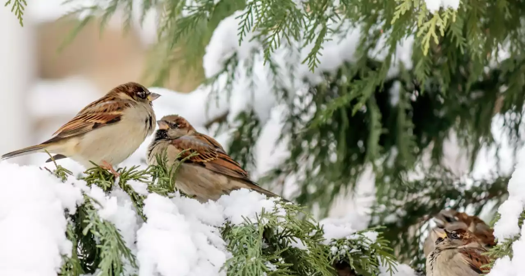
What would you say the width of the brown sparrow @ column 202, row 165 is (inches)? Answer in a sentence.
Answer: Side to side, the width of the brown sparrow @ column 202, row 165 is about 2.3 in.
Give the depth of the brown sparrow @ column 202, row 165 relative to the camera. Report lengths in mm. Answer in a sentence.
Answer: Measured from the camera, the brown sparrow @ column 202, row 165 is 760 mm away.
